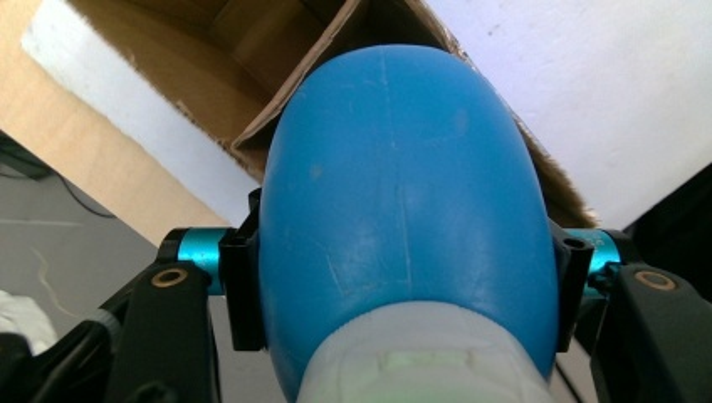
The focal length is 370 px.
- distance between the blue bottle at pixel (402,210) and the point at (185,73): 7 in
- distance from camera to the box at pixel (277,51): 12 in
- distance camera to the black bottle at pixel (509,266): no black bottle visible
